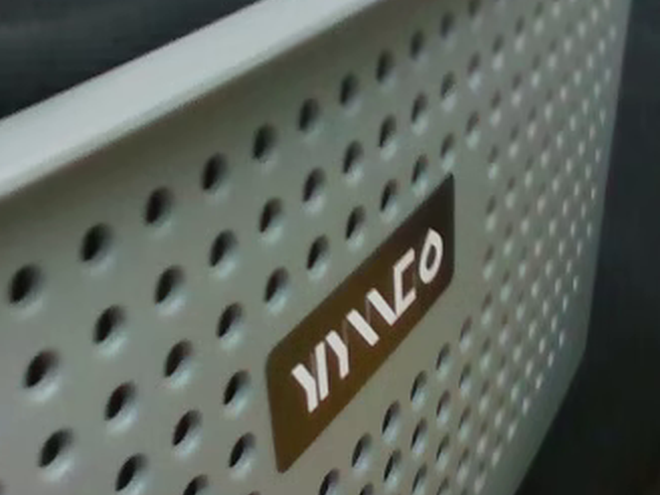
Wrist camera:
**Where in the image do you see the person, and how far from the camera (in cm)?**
not in frame

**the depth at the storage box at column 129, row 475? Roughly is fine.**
14cm

